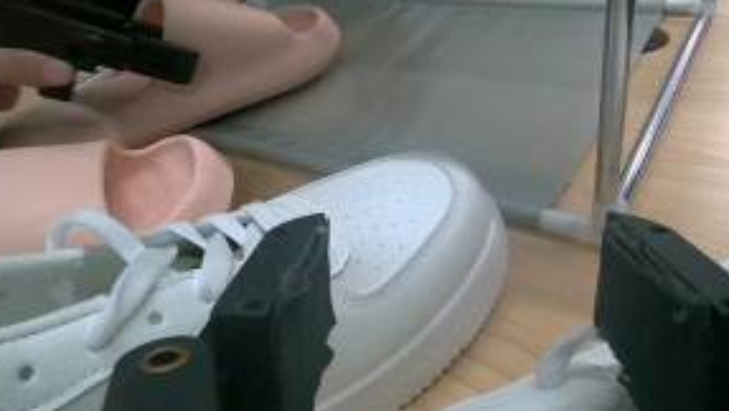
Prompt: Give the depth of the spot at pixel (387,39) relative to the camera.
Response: about 46.7cm

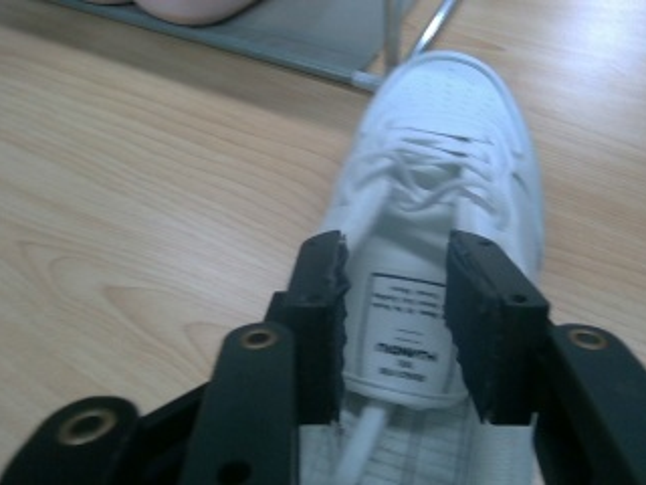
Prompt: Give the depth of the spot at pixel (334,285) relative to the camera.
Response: about 8.5cm

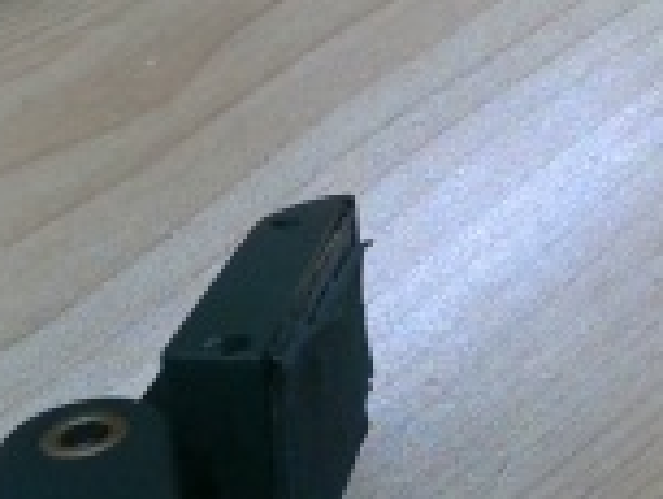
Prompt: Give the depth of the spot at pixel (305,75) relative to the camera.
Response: about 16.5cm

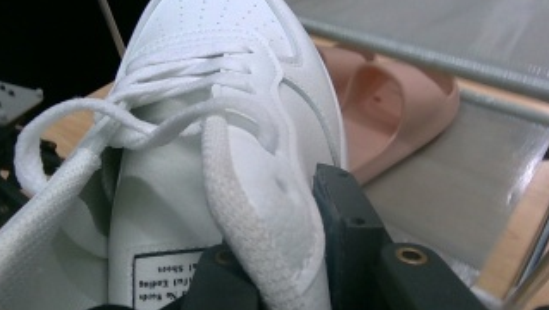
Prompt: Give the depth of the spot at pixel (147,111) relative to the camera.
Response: about 10.5cm

